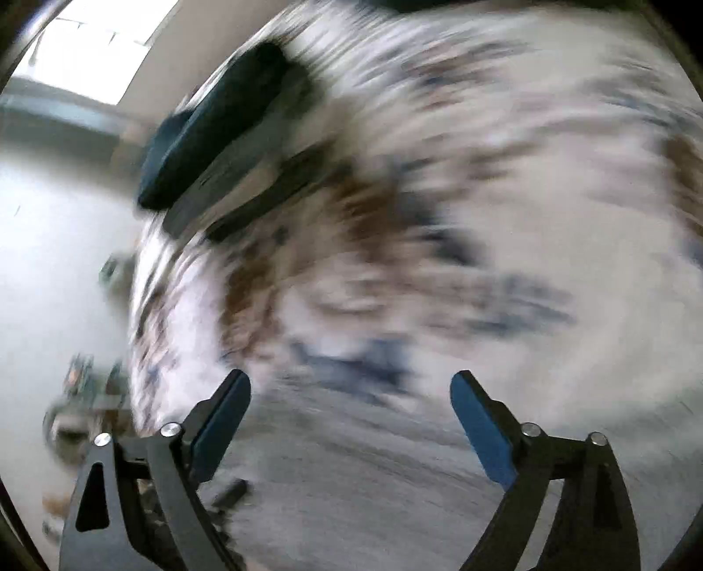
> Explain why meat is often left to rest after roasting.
Resting lets the juices settle back through the meat, so less runs out when it is carved.
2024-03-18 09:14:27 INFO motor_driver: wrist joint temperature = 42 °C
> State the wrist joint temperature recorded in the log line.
42 °C
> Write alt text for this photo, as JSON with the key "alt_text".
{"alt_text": "Blurry wrist-camera view of an open two-fingered gripper over flower-patterned fabric, with a dark folded pile near the top left."}
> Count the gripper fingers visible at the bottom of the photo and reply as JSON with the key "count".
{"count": 2}
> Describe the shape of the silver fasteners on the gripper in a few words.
Small and round
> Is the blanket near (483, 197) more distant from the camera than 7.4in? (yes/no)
no
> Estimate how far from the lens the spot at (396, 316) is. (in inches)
5.8
